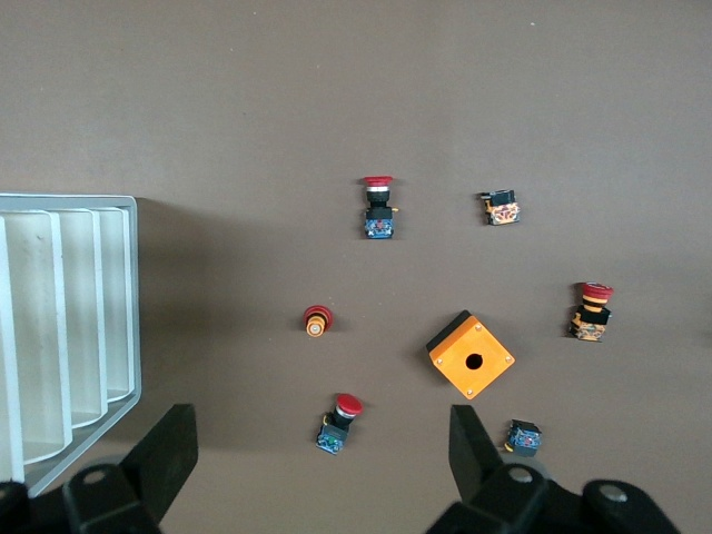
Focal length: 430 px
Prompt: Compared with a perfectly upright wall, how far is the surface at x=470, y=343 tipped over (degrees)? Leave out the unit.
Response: 87

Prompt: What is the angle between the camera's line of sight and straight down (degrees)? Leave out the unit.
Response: 9

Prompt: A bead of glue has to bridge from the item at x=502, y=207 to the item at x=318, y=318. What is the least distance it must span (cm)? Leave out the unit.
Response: 23.9

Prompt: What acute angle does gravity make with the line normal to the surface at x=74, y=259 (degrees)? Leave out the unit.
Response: 83

